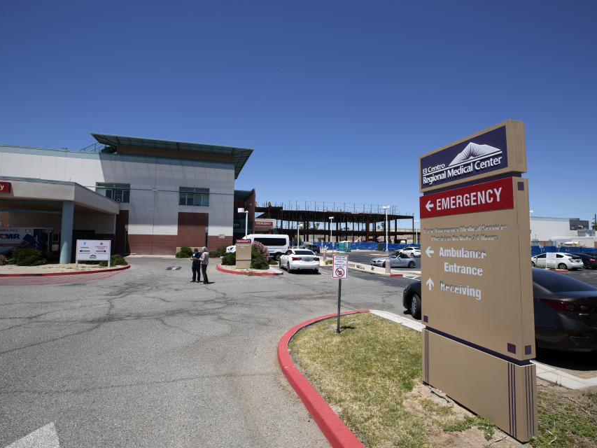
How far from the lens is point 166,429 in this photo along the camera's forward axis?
3271mm

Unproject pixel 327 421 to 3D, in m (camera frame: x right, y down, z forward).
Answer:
(0.30, 2.05, 3.24)

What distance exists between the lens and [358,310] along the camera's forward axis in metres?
9.20

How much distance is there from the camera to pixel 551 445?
281cm

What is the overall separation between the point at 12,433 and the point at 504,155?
5.70 metres

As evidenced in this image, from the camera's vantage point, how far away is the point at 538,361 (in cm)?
515

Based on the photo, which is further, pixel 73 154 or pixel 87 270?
pixel 73 154

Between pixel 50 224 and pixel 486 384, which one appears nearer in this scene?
pixel 486 384

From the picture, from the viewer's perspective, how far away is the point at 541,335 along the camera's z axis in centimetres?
496

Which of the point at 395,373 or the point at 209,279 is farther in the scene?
the point at 209,279

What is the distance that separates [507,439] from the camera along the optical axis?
2979 millimetres

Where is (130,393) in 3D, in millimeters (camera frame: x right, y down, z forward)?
(-2183, 2198, 4064)

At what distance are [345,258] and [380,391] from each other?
3.29 metres

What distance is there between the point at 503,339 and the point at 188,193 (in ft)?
127

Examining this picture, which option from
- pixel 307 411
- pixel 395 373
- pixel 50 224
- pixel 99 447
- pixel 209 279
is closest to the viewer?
pixel 99 447

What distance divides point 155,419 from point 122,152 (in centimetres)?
4087

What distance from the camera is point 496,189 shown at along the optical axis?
10.8 feet

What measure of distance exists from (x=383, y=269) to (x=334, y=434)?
64.8 feet

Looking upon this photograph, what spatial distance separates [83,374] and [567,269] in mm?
33116

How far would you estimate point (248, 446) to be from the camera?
118 inches

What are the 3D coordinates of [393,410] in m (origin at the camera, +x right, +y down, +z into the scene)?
(1.07, 2.09, 3.50)

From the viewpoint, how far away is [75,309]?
8784 millimetres

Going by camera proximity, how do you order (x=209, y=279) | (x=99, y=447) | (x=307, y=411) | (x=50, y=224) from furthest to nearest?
(x=50, y=224)
(x=209, y=279)
(x=307, y=411)
(x=99, y=447)
